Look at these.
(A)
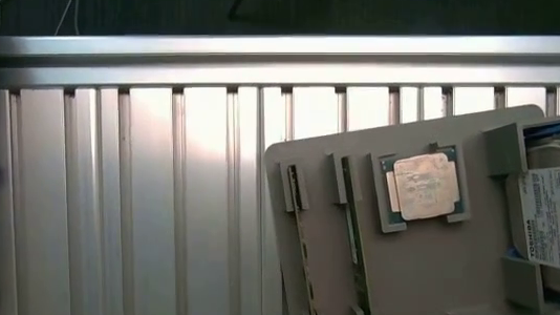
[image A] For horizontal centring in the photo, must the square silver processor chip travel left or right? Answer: left
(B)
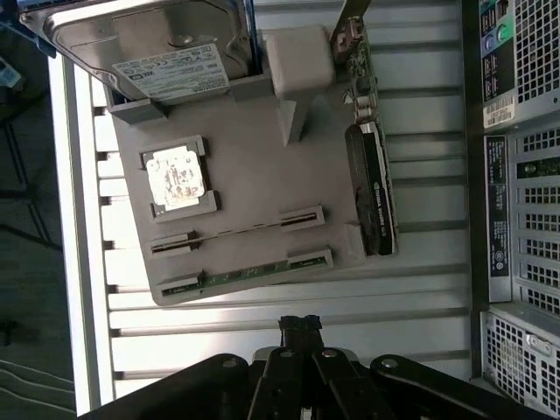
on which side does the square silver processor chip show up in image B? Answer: left
